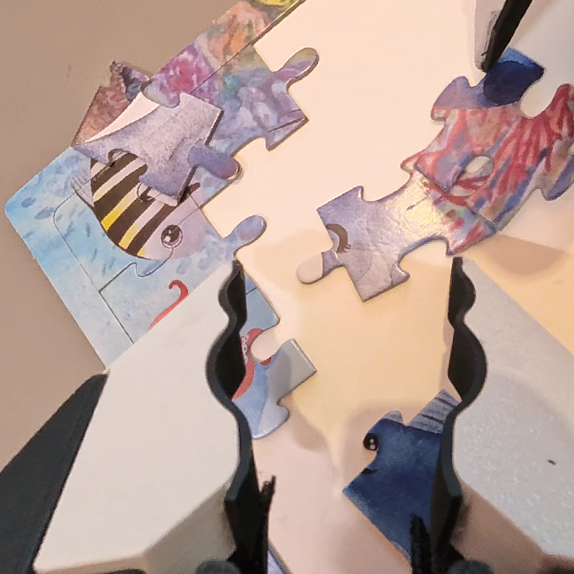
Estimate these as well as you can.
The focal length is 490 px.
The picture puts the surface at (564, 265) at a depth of 13.9 cm.
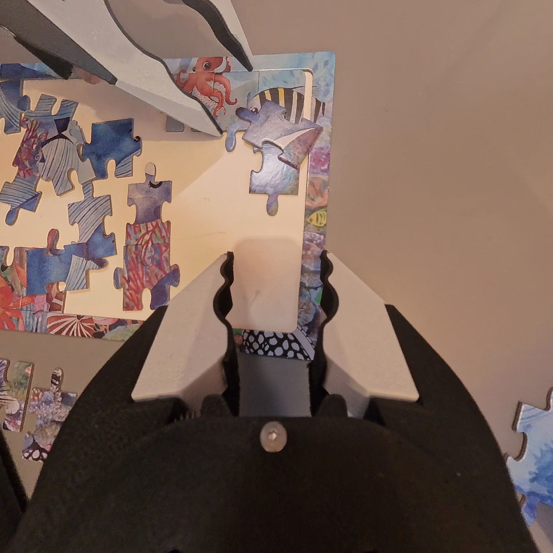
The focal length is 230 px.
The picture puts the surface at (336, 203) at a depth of 15.7 cm.
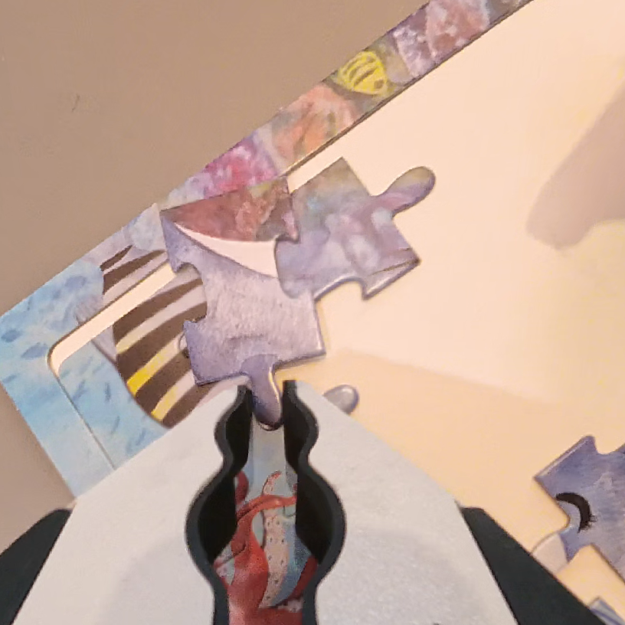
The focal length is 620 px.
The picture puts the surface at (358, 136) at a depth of 17.5 cm.
